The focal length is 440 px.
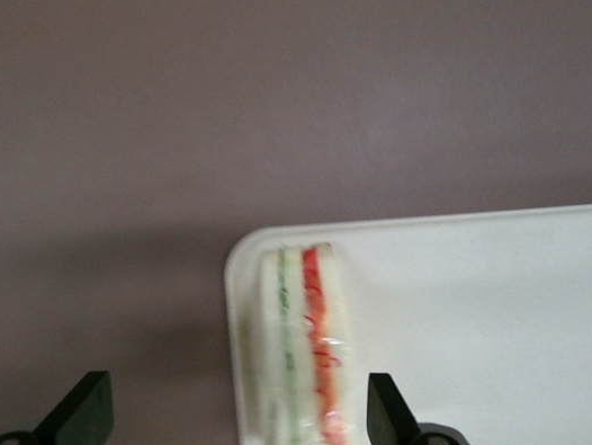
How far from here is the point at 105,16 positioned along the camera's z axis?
28.9 cm

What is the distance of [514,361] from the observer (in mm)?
325

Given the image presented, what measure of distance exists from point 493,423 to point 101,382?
0.301 meters

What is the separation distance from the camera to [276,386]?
0.265 m

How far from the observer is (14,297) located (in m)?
0.299

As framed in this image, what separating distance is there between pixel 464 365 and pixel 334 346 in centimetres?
11.5

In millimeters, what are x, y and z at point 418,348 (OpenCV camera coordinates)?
(89, 92, 318)

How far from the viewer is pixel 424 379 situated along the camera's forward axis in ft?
1.051

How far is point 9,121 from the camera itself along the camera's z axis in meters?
0.290

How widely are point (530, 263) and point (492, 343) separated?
6.4cm

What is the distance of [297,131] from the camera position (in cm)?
30.2

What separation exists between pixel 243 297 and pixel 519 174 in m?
0.212

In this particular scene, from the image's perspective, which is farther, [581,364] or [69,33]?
[581,364]

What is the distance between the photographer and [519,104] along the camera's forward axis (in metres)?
0.310

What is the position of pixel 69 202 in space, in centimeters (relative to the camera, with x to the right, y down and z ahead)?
(-15.8, -1.4, 29.6)

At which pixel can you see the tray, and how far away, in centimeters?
(498, 302), 32.0 centimeters

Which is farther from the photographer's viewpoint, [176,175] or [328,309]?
[176,175]
